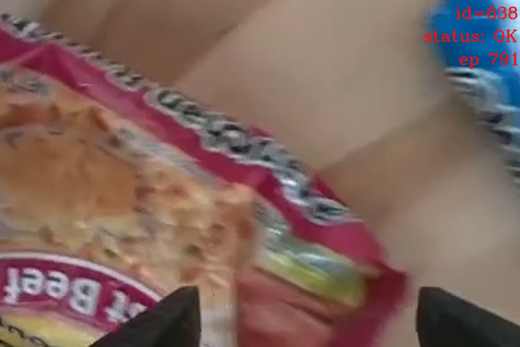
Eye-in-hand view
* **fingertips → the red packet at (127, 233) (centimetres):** 4.7
